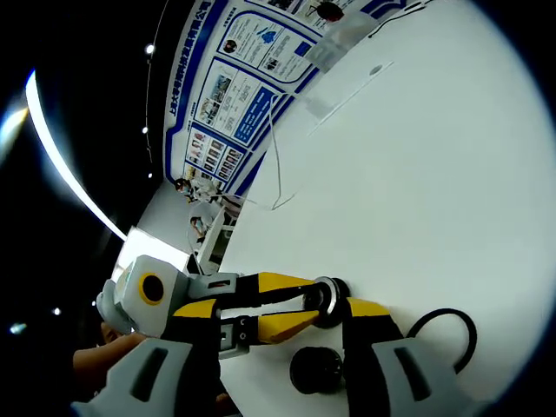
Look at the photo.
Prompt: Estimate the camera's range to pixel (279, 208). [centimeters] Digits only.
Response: 37.6

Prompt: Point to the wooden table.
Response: no wooden table in view

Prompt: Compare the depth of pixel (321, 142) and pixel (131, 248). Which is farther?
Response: pixel (131, 248)

